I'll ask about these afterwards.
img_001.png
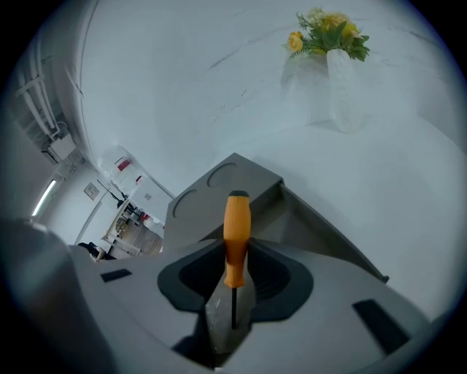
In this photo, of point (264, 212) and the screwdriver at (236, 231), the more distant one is point (264, 212).
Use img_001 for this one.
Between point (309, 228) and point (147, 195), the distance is 50in.
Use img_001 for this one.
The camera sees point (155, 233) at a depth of 73in.
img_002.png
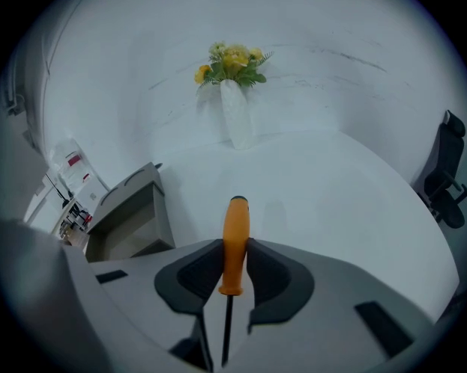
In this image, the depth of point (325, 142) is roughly 11in.
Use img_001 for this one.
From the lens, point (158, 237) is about 67in away.
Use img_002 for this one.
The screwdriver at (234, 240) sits 4in from the camera.
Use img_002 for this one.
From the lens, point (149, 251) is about 4in away.
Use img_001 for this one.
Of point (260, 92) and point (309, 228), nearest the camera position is point (309, 228).
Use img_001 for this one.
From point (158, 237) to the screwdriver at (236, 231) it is 92in.
